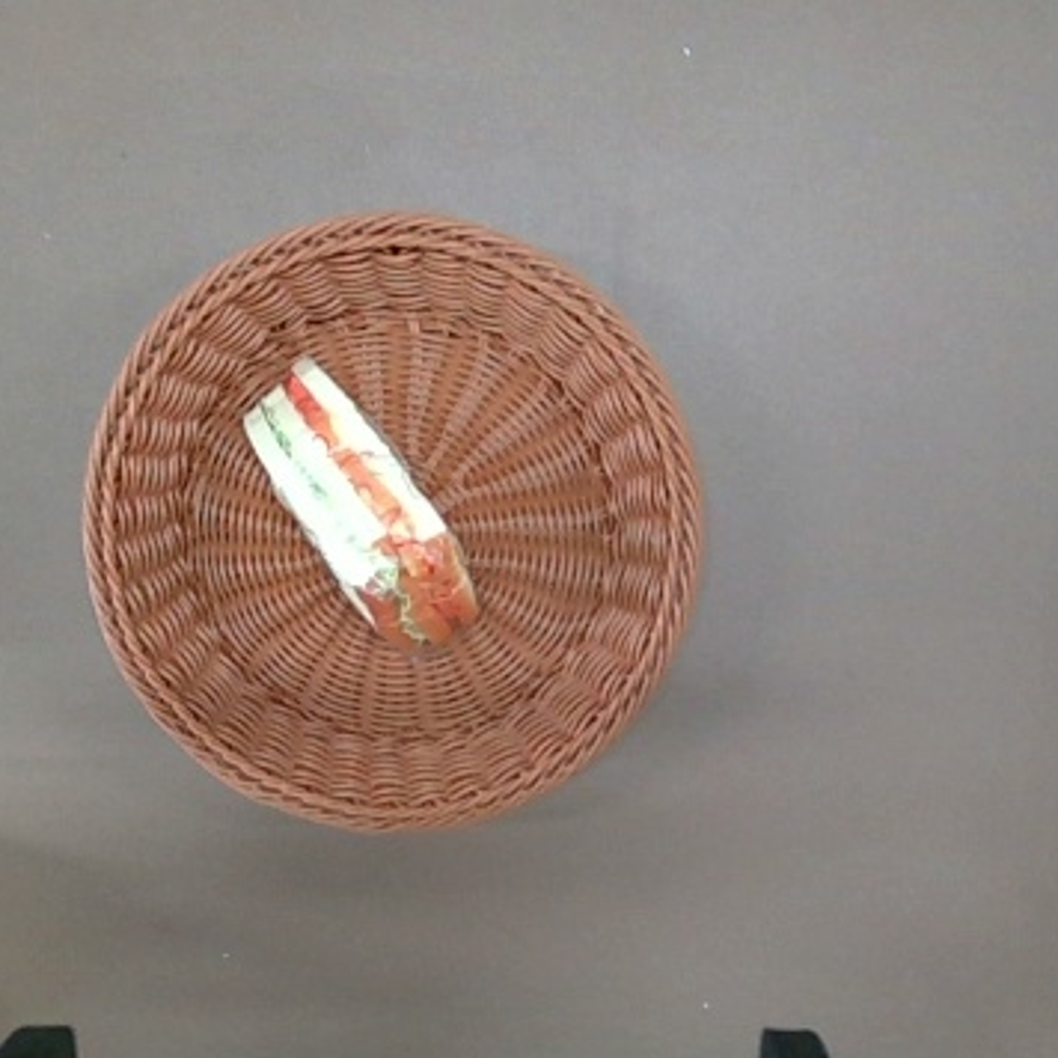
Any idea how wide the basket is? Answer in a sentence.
My estimate is 11.4 inches.
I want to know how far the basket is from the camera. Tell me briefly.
About 22.7 inches from the camera.
